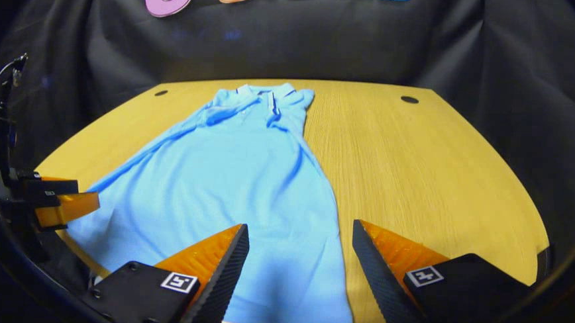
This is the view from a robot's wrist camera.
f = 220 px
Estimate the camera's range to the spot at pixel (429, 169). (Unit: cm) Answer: Approximately 28.4 cm
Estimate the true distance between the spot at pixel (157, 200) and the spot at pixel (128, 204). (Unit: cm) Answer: Approximately 5.7 cm
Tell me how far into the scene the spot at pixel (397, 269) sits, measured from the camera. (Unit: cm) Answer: Approximately 8.2 cm
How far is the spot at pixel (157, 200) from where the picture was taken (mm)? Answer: Approximately 255 mm
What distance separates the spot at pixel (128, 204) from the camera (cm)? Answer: Approximately 24.3 cm
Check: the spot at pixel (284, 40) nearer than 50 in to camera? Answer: Yes
